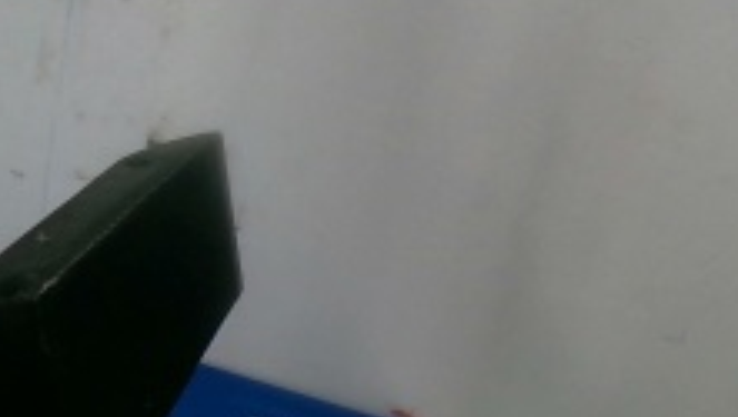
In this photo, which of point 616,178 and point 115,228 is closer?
point 115,228

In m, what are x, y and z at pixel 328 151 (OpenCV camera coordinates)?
(-0.013, -0.020, 0.255)

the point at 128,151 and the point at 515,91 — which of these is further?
the point at 128,151

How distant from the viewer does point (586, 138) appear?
231 millimetres

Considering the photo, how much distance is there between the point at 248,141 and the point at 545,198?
10.6 centimetres

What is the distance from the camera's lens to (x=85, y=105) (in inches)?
10.83

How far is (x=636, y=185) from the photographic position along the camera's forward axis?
230 millimetres

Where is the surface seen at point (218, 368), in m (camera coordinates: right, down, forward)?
(-0.054, 0.058, 0.284)

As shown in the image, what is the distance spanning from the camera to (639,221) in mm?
233

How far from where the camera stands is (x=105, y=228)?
78 mm

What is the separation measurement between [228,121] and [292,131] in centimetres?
2.3

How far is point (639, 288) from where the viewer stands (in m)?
0.238

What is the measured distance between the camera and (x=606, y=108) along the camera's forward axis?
22.7cm

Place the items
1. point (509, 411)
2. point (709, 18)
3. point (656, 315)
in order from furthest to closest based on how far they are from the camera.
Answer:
point (509, 411), point (656, 315), point (709, 18)

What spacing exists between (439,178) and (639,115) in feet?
0.231

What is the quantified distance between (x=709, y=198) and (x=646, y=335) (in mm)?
52

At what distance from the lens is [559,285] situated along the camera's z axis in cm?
24.5

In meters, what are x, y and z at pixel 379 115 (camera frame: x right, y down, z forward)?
(0.004, -0.032, 0.248)

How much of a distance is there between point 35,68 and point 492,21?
16.7 cm

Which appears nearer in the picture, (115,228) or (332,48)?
(115,228)

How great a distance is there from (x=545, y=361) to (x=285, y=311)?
0.095 meters

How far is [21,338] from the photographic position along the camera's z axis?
69mm

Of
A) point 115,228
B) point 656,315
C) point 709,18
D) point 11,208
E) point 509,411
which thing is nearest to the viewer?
point 115,228
